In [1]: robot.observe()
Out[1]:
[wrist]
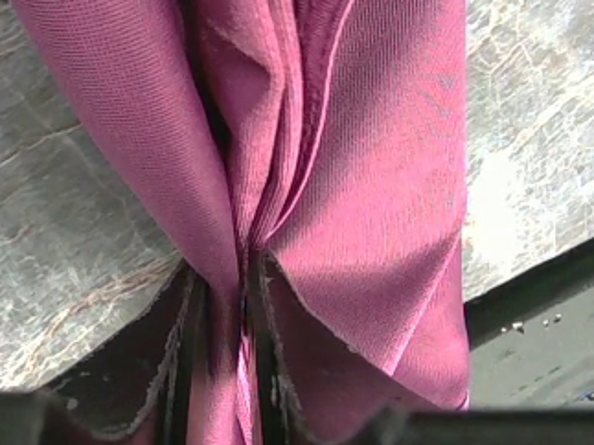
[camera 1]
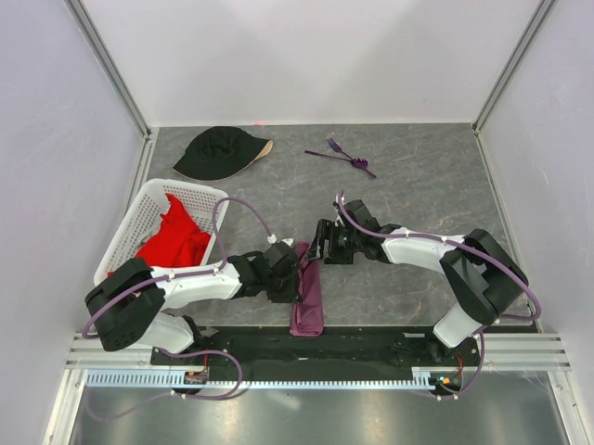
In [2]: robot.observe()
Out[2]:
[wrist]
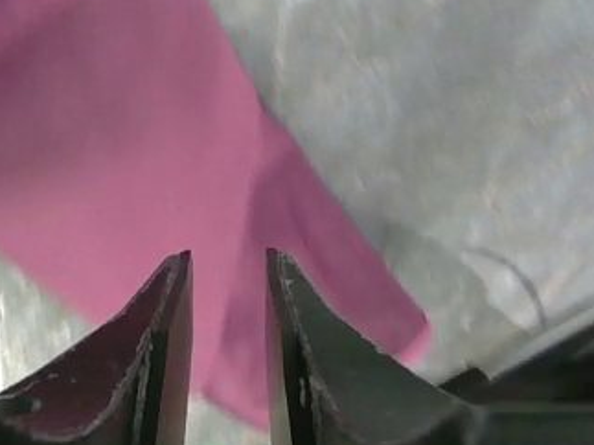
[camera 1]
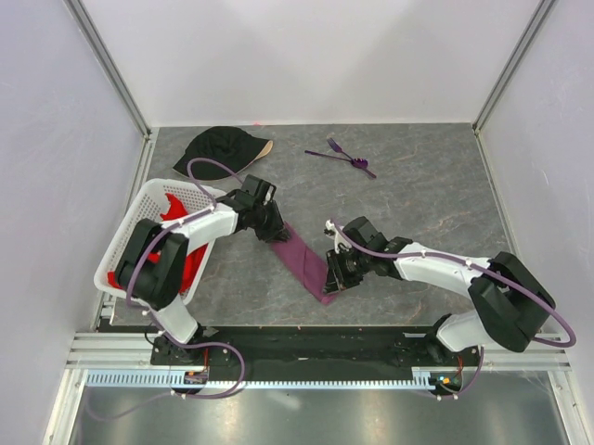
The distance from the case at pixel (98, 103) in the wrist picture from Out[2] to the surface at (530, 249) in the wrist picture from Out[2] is 0.319m.
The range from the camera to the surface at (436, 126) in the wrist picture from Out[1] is 0.148m.
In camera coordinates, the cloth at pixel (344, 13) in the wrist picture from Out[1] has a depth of 0.115m.
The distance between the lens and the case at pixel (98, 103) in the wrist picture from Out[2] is 0.179m.
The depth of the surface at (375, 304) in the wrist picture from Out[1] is 0.165m.
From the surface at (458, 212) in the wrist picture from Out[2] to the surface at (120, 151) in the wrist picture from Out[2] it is 0.205m.
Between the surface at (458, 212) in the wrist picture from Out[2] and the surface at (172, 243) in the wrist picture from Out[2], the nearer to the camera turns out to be the surface at (172, 243) in the wrist picture from Out[2].
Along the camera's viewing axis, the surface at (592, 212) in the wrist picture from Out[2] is 0.467m out.
